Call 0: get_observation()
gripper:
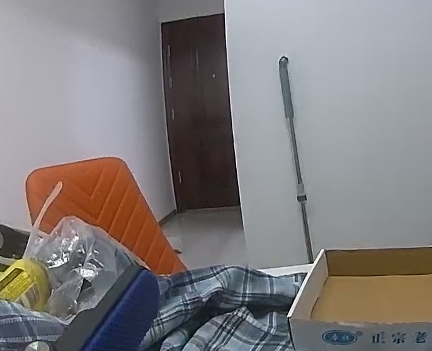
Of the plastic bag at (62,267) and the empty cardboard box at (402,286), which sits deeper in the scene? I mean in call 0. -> the empty cardboard box
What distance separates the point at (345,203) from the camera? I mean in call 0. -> 4.9 ft
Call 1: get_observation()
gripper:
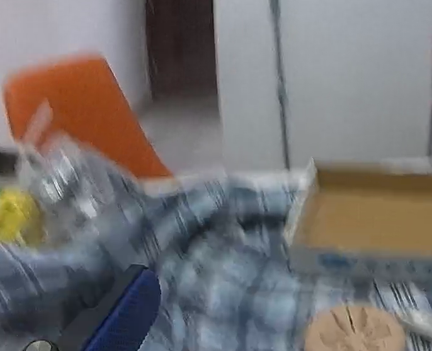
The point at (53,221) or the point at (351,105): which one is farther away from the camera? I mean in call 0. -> the point at (351,105)
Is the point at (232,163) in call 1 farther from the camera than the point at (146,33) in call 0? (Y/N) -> N
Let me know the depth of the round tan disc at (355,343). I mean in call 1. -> 0.9 ft
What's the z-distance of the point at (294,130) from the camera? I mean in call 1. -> 5.1 ft
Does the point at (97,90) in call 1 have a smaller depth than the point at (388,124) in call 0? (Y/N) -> Y
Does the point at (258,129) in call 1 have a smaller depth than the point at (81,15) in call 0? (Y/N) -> Y
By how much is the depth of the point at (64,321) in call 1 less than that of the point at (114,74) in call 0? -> 9.7 ft
